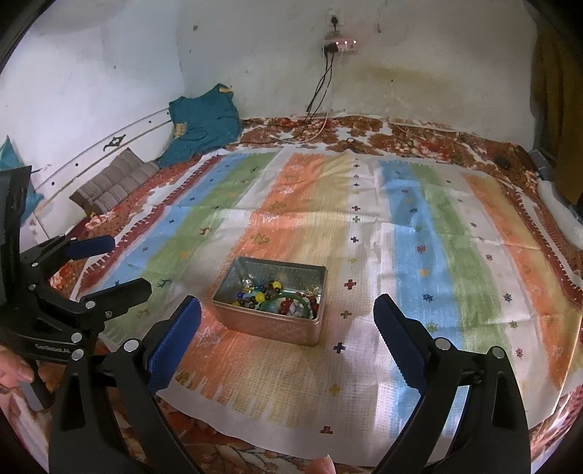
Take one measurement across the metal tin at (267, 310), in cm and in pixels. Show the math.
Actual size ~ 11.1 cm
Opposite edges: (264, 337), (273, 260)
Size in the image = sqrt((273 - 264)**2 + (337 - 260)**2) = 78 px
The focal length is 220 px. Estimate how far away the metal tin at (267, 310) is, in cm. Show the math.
Distance from the camera = focal length * actual size / size in the image = 220 * 11.1 / 78 = 31.3 cm
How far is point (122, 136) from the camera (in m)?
0.791
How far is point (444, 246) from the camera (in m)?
0.388
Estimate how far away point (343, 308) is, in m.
0.312
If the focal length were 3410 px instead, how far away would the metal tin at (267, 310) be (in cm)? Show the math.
Distance from the camera = focal length * actual size / size in the image = 3410 * 11.1 / 78 = 485.3 cm
